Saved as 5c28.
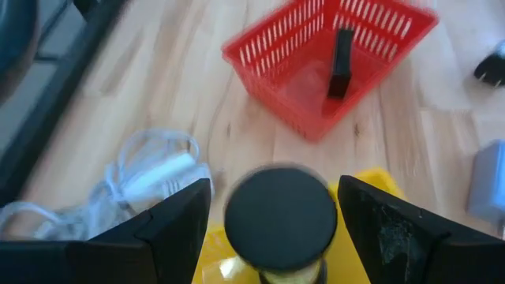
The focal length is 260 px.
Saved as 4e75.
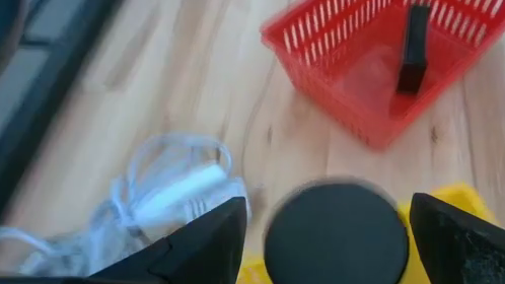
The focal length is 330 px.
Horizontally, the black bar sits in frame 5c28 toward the left.
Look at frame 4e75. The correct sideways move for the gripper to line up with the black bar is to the left.
